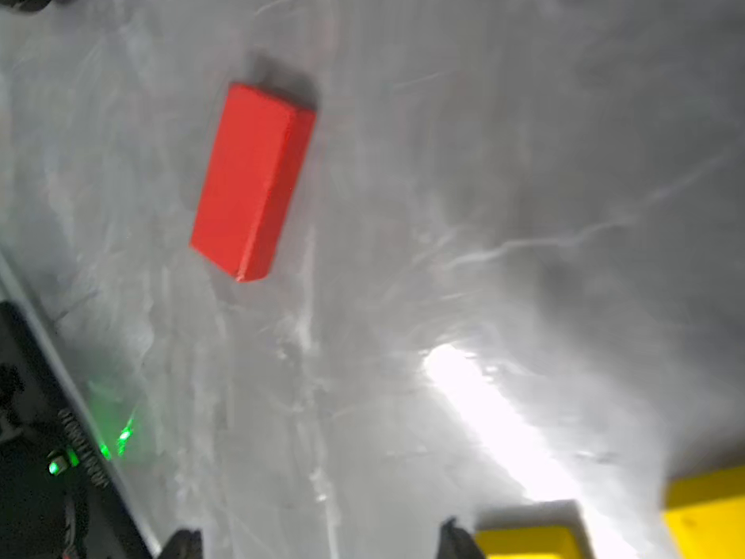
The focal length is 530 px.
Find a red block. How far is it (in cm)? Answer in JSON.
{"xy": [265, 130], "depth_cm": 17.3}
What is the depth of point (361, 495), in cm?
18.2
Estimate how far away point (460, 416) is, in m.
0.159
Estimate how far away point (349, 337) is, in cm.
17.8
